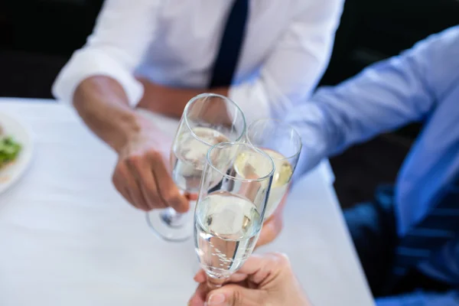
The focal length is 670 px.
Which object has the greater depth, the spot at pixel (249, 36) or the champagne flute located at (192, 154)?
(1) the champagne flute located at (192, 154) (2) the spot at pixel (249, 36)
2
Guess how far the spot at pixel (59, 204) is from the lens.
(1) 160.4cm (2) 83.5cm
2
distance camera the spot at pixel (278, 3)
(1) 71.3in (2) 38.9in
2
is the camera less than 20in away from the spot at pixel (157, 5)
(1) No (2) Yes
1
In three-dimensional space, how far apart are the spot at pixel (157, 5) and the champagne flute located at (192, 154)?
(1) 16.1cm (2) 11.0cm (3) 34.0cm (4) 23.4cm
3
